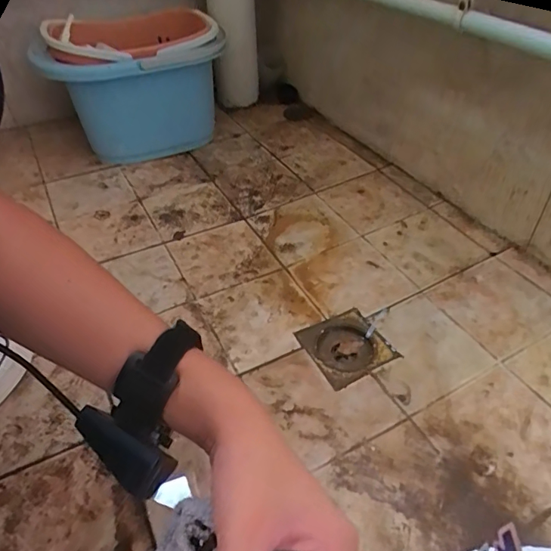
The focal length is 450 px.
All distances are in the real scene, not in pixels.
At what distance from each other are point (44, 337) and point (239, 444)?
152 mm

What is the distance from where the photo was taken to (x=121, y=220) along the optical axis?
79.7cm

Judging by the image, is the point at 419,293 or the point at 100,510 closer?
the point at 100,510

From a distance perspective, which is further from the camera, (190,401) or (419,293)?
(419,293)

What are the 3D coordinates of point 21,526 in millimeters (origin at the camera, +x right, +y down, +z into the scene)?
(-248, 246, 442)

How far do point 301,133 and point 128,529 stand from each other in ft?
2.708

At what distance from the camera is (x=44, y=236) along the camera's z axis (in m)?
0.312

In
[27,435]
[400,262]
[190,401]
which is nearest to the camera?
[190,401]

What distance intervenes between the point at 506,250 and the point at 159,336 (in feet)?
1.970

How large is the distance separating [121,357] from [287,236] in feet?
1.629

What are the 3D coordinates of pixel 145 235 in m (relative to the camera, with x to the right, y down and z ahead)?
(-0.220, -0.068, 0.768)

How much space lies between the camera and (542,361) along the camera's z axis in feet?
1.852

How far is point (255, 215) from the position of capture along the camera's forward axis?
2.655 feet

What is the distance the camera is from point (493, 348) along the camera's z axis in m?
0.583

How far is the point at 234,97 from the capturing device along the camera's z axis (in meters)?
1.095

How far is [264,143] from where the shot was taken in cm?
96.3

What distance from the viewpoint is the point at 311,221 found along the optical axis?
785 mm

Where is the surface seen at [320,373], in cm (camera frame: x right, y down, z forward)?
(5.7, 12.4, 57.2)

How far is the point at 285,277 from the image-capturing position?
0.700 meters

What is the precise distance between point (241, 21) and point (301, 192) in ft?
1.395

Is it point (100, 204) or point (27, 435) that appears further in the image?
point (100, 204)

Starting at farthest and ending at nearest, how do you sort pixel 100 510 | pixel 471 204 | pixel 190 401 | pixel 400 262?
pixel 471 204 → pixel 400 262 → pixel 100 510 → pixel 190 401

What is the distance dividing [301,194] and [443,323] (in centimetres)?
37.2
